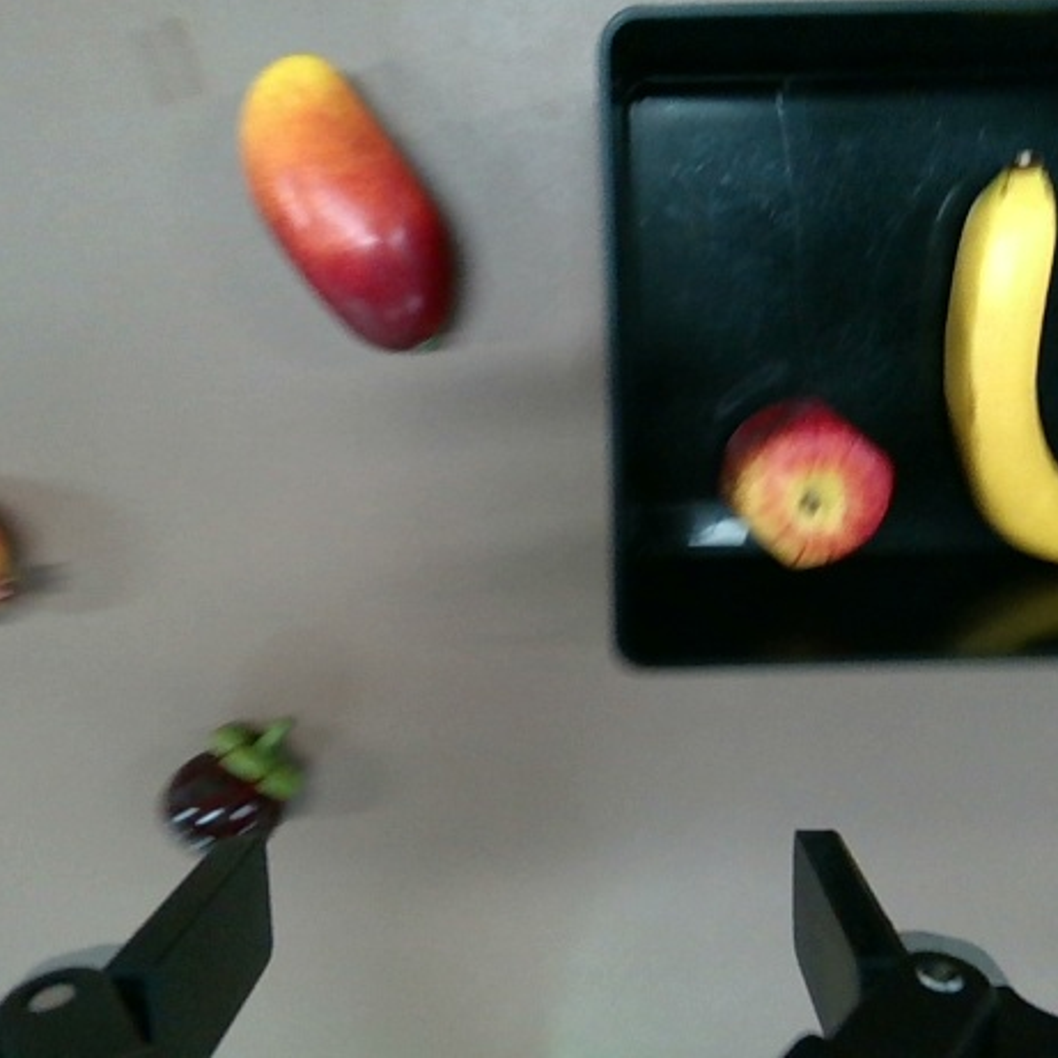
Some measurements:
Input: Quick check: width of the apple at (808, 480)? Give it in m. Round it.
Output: 0.07 metres
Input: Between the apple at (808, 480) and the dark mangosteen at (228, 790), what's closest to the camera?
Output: the apple
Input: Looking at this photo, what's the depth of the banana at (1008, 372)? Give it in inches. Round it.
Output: 15 inches
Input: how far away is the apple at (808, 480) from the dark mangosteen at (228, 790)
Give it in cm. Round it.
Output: 33 centimetres
